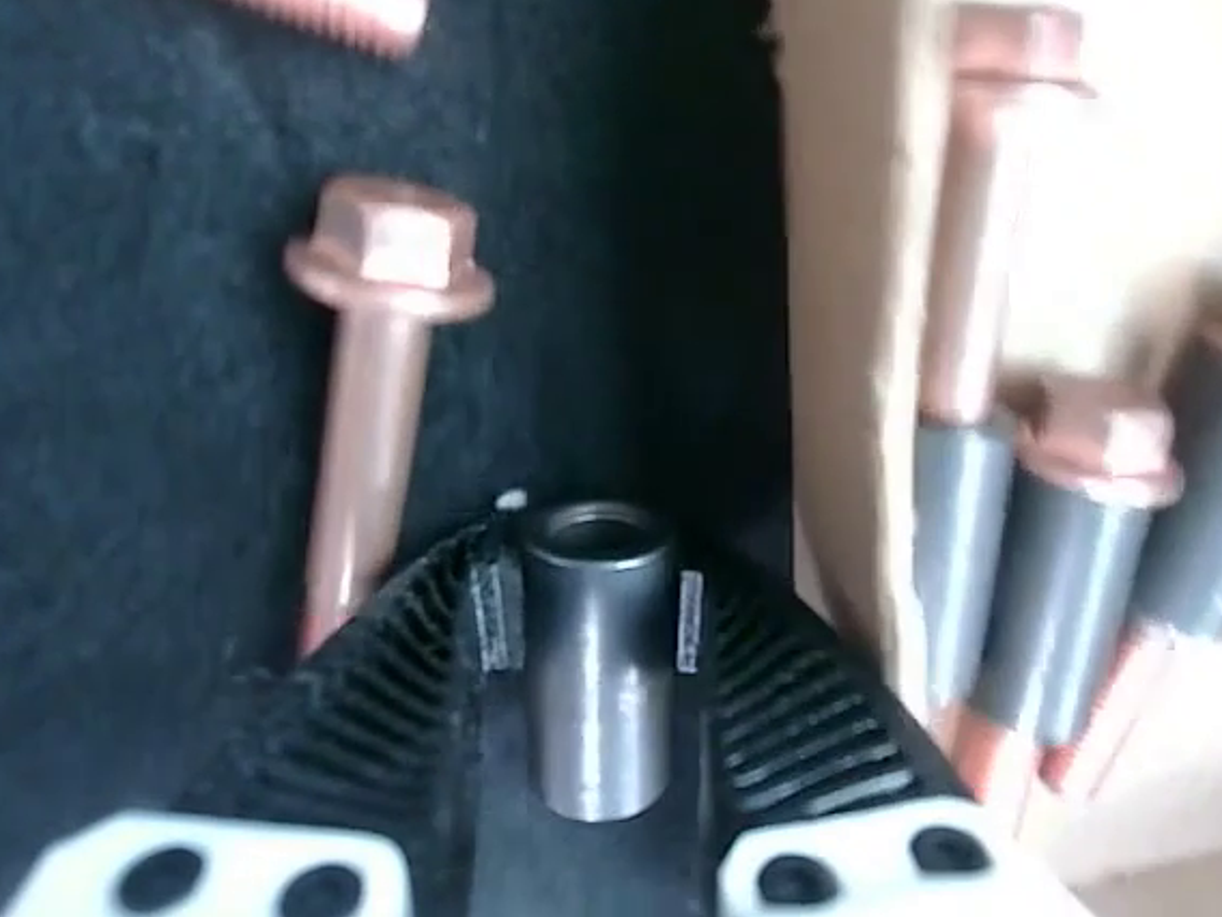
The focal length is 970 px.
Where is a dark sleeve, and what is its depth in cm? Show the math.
Location: (592, 679)
Edges: (608, 503), (624, 819)
Span in the image = √((624 - 608)² + (819 - 503)²) = 316 px
Physical span ≈ 4.1 cm
Depth = focal length · physical span / span in the image = 970 · 4.1 / 316 = 12.6 cm
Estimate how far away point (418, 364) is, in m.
0.12
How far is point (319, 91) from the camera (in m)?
0.11
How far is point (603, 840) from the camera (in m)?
0.16
